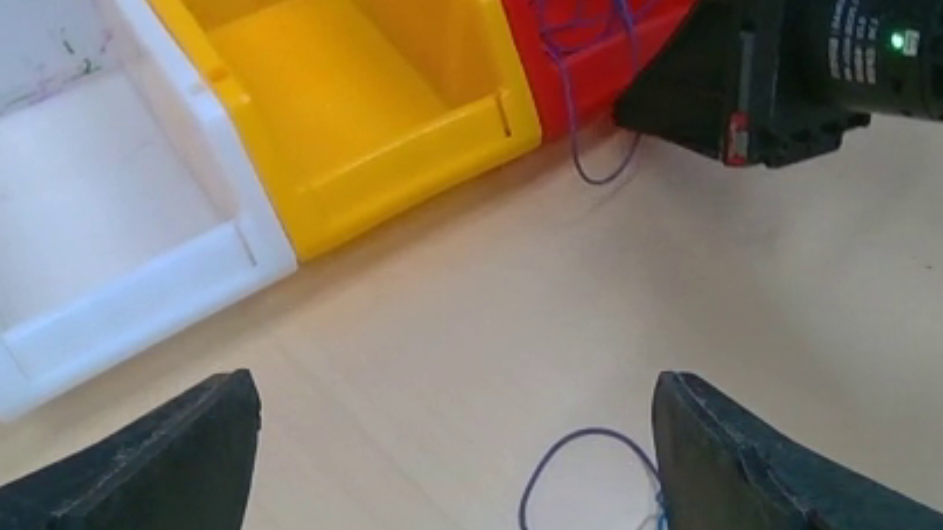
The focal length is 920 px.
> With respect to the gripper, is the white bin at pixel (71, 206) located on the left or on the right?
left
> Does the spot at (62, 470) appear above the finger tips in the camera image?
no
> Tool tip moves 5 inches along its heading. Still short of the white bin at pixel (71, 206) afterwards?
yes
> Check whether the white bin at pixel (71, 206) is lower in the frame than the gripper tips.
no
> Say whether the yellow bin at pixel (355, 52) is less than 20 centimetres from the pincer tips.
no
